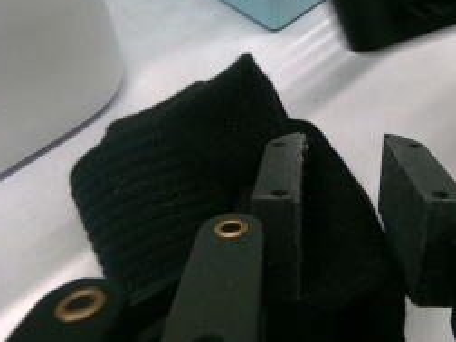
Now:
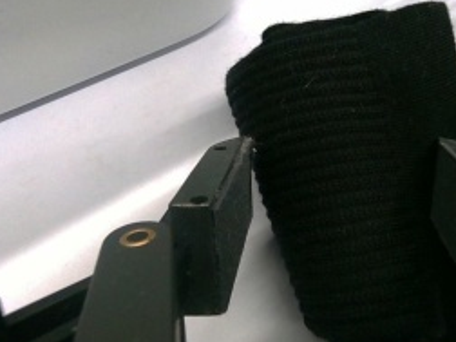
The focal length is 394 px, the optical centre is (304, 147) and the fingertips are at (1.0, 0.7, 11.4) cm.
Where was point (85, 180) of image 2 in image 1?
out of view
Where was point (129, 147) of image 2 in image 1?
[11, 257]
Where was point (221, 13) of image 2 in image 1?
[108, 95]
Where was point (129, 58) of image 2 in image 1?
[9, 164]
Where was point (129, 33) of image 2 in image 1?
out of view
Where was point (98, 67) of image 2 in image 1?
out of view
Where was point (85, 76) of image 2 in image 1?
out of view
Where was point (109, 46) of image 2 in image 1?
out of view
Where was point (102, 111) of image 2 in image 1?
out of view
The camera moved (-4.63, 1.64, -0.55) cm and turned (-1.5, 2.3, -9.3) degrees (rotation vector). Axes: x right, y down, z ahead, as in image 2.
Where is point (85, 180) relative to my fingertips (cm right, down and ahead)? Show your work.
In image 1: out of view, so can't triangulate
Depth ≈ 12.0 cm
Right of the camera = (x - centre x) × depth / focal length = (85 - 304) × 12.0 / 394 = -6.7 cm
Down from the camera = (y - centre y) × depth / focal length = (180 - 147) × 12.0 / 394 = 1.0 cm
Offset = (right, down, depth) - fingertips = (-6.7, 1.0, 12.0) - (1.0, 0.7, 11.4) = (-7.7, 0.3, 0.6) cm
If I closed now, would that point be between the fingertips? no
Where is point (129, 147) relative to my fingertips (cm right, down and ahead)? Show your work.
In image 1: (11, 257)
Lens distortion: small
Corrected for the turn = (11, 257) rotated by (1.5, -2.3, 9.3) degrees = (-26, 198)
Disparity in x = -26 - 129 = -155 px
Pixels from centre = -26 - 304 = -330 px
Depth = (focal length × move right - pixels from centre × move ahead) / disparity = (394 × (-4.63) - (-330) × (-0.55)) / (-155) = (-1824.22 - 181.5) / (-155) = -2005.72 / (-155) = 12.9 cm
Right of the camera = (x - centre x) × depth / focal length = (129 - 304) × 12.9 / 394 = -5.7 cm
Down from the camera = (y - centre y) × depth / focal length = (147 - 147) × 12.9 / 394 = 0.0 cm
Offset = (right, down, depth) - fingertips = (-5.7, 0.0, 12.9) - (1.0, 0.7, 11.4) = (-6.7, -0.7, 1.5) cm
If I closed now, would that point be between the fingertips? no
